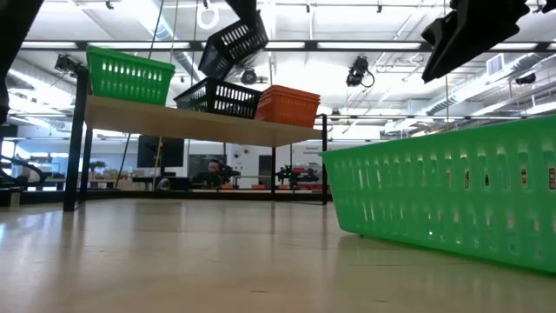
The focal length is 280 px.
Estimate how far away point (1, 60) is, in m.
0.387
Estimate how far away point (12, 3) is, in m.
0.373
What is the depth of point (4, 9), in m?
0.369
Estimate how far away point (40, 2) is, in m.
0.405
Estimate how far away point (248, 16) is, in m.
0.468
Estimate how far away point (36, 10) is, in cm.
40.4
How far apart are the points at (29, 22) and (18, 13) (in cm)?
1.7
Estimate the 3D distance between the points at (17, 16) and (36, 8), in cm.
3.0
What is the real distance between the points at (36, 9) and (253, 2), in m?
0.313
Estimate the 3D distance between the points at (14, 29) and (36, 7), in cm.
4.6
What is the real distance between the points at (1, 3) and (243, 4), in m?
0.320
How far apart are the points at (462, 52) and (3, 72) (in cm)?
58.7
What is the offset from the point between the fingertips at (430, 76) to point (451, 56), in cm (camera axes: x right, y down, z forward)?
1.0, -1.6, -2.3
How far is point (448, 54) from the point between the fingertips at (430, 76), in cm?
3.0
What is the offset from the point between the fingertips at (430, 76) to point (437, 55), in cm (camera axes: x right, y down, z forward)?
1.4, -2.9, 1.0
